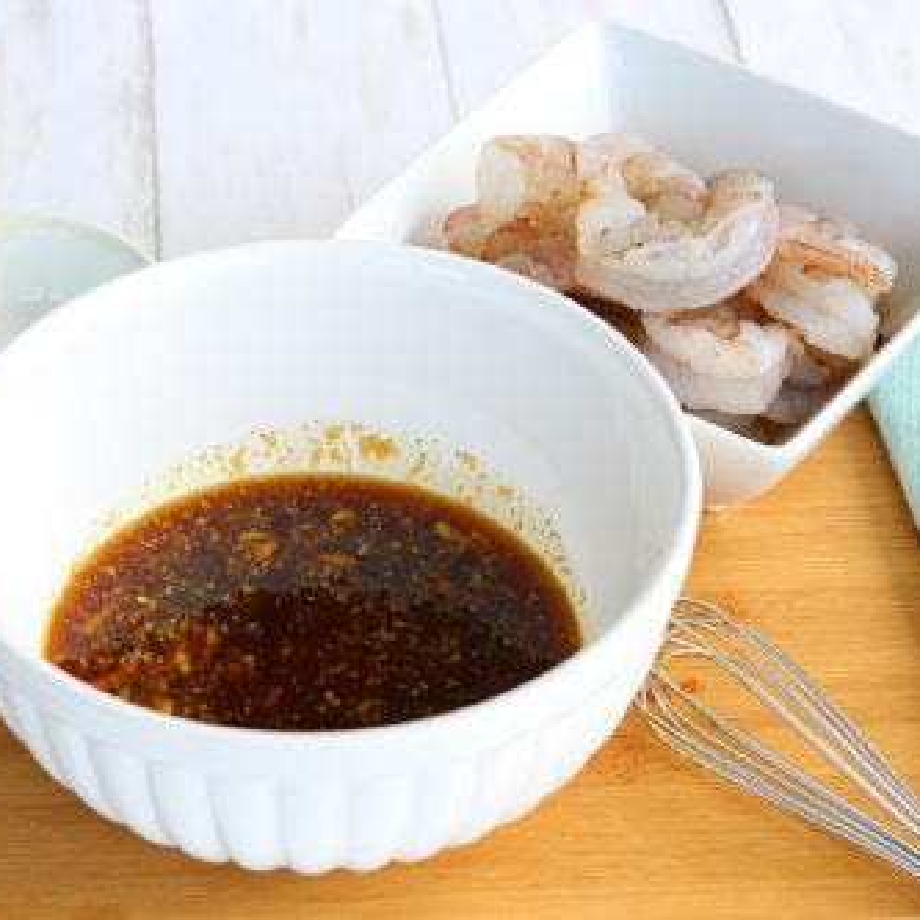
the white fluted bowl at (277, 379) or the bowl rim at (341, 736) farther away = The white fluted bowl
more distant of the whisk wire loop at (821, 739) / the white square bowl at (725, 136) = The white square bowl
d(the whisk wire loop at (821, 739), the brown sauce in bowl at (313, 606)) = 15.2 centimetres
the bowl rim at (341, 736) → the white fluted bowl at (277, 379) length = 18.4 centimetres
